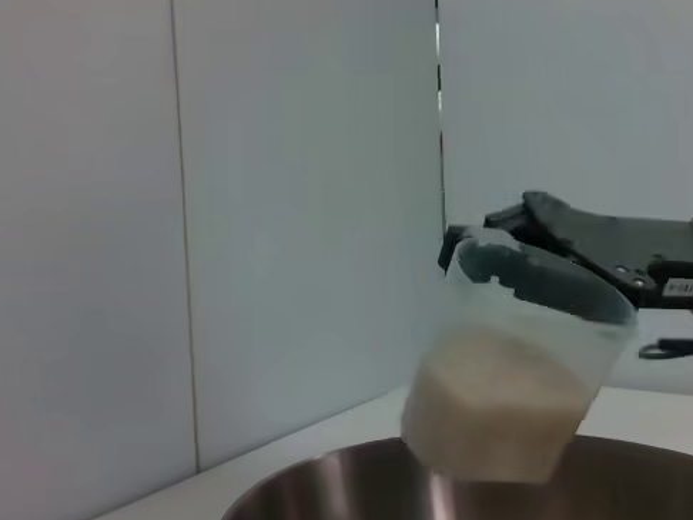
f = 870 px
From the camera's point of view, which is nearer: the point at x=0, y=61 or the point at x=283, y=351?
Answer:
the point at x=0, y=61
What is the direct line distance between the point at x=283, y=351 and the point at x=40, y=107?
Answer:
0.301 metres
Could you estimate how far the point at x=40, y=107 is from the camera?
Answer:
0.555 metres
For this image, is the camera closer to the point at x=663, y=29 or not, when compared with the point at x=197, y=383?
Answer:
nope
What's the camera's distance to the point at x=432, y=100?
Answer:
0.968 metres
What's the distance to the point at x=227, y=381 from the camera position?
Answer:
0.698 metres
